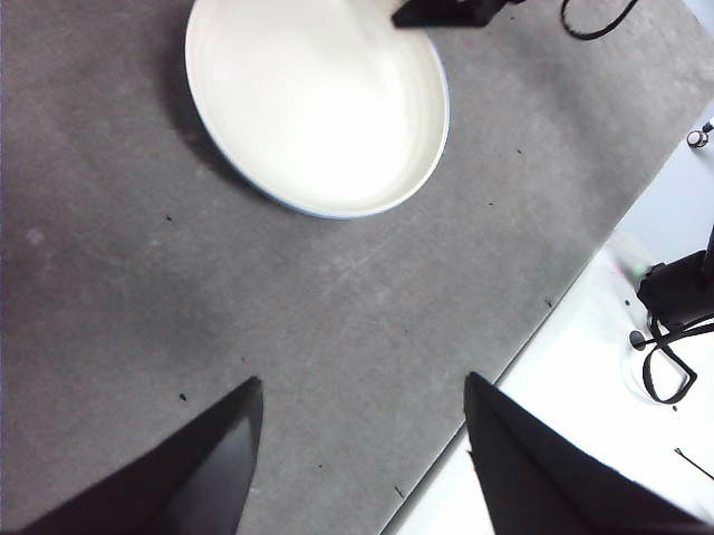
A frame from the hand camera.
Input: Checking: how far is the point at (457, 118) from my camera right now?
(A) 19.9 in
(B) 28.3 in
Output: A
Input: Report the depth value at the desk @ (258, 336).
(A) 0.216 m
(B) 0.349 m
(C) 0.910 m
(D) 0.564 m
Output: B
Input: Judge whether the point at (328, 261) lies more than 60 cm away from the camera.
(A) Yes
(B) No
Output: B
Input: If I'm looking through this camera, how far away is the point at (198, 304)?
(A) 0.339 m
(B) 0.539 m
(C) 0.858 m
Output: A
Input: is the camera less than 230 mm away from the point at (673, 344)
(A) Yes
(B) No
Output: B
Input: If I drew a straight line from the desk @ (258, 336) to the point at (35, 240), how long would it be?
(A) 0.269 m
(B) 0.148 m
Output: B
